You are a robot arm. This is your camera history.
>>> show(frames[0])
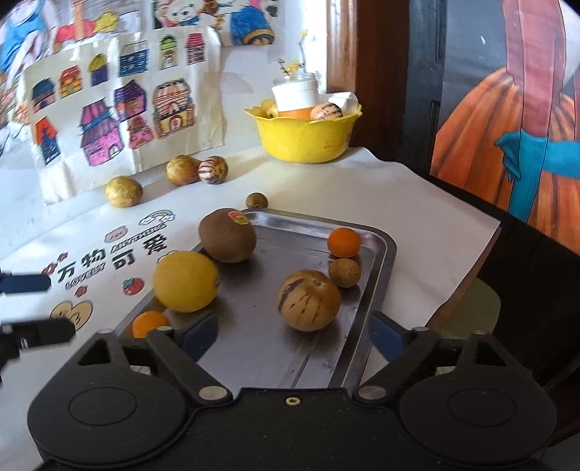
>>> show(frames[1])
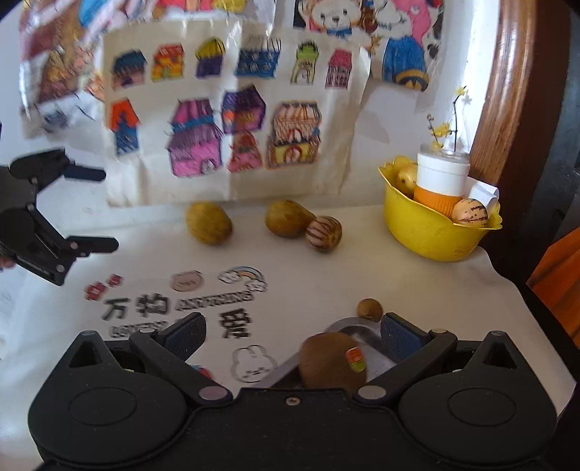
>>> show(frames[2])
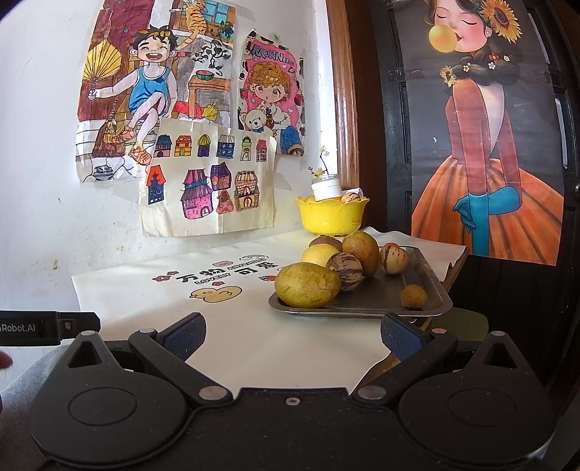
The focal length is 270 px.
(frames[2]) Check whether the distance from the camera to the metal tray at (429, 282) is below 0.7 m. yes
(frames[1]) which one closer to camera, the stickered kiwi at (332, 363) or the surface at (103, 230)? the stickered kiwi at (332, 363)
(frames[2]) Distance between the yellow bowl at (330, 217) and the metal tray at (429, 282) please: 0.404 m
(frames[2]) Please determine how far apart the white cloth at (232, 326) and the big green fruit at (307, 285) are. 0.089 m
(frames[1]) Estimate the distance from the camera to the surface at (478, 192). 0.332 m
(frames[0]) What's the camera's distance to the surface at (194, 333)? 0.097 m
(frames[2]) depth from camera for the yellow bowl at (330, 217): 0.693 m
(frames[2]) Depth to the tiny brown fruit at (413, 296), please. 0.270 m
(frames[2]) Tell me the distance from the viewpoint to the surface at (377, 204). 0.933 m
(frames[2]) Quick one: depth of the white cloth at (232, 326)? 0.268 m
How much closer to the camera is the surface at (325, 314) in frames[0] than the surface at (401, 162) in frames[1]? 0.245 m
